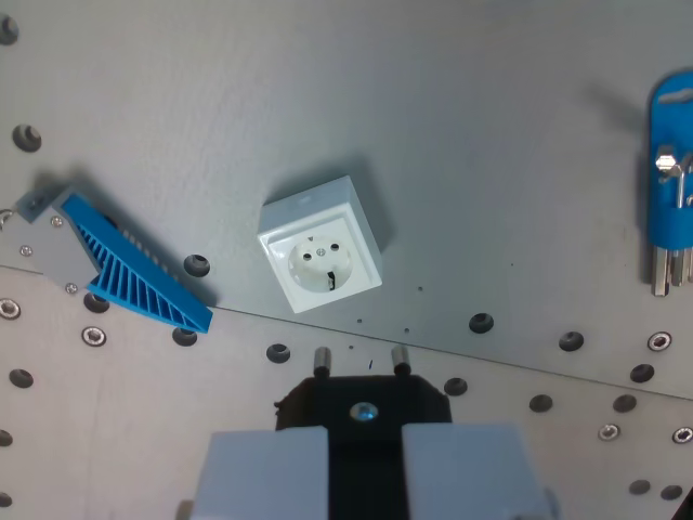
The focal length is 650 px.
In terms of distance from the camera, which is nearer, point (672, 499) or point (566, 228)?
point (566, 228)

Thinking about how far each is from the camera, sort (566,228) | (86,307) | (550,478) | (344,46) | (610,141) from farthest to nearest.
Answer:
1. (550,478)
2. (86,307)
3. (566,228)
4. (610,141)
5. (344,46)

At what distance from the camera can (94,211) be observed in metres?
0.434

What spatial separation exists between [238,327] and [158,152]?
5.55 inches

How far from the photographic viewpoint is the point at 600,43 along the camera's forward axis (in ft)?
1.269

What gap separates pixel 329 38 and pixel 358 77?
2.9 cm

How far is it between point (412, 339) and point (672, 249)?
0.188m

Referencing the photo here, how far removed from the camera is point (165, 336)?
0.488 metres

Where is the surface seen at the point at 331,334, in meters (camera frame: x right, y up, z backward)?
(-0.012, -0.048, -0.483)

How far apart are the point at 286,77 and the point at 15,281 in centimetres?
25.0

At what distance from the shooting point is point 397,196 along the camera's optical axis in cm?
43.2

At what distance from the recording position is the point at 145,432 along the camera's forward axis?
533mm

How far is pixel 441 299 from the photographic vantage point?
18.47 inches

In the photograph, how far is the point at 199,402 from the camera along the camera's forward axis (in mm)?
516

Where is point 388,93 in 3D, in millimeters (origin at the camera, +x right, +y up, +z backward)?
(25, 110, -400)

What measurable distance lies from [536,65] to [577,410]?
0.276 meters

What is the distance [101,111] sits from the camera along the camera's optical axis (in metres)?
0.409

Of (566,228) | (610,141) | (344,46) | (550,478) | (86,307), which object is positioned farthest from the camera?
(550,478)

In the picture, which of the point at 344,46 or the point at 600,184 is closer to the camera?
the point at 344,46

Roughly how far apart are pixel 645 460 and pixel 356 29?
1.385 feet

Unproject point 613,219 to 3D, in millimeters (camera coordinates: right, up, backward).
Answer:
(182, 35, -442)

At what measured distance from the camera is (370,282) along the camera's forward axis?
1.344ft

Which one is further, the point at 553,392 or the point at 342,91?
the point at 553,392
